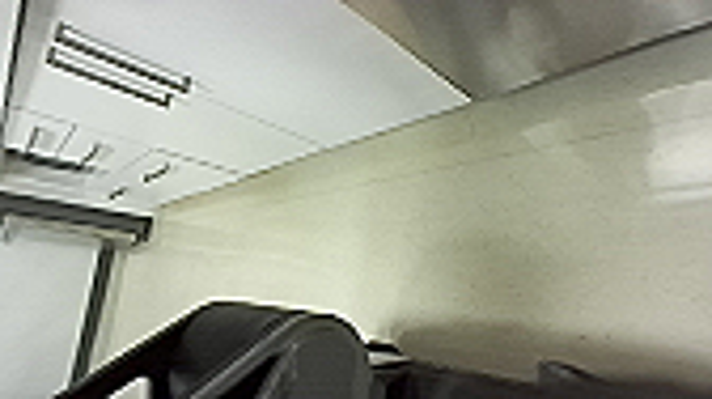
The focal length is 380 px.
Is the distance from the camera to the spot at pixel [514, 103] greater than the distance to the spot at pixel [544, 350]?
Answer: Yes.
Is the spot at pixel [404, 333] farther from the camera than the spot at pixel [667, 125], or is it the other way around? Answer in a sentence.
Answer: In this photo, of the spot at pixel [404, 333] and the spot at pixel [667, 125], the more distant one is the spot at pixel [404, 333].
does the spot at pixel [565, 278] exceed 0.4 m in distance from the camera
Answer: Yes.
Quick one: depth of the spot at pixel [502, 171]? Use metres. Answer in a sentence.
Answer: In this image, the depth of the spot at pixel [502, 171] is roughly 0.831 m.
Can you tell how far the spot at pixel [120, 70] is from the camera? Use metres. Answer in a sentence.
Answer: The camera is separated from the spot at pixel [120, 70] by 0.768 m.
